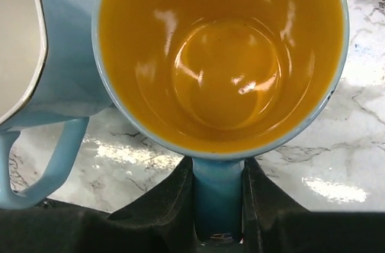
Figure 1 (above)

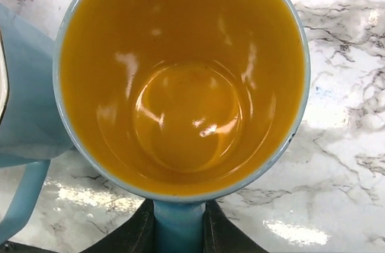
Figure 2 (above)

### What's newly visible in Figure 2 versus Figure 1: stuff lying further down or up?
up

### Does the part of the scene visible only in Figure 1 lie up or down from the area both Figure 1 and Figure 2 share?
down

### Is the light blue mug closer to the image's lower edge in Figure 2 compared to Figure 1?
yes

